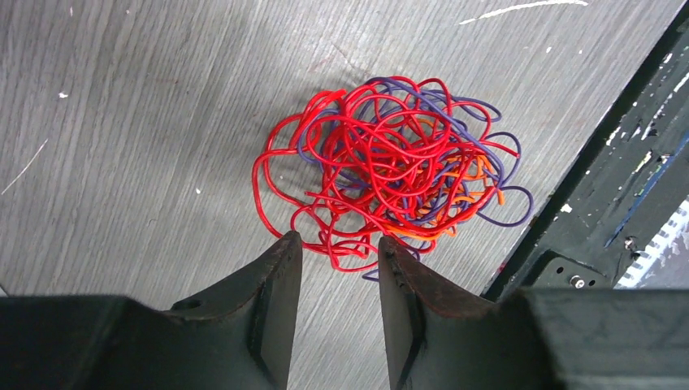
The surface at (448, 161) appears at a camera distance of 6.8 in.
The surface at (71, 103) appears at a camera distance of 6.4 in.
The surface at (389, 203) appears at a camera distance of 6.5 in.
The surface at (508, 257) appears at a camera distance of 10.5 in.
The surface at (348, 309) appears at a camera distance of 9.7 in.
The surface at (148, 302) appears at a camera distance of 8.3 in.
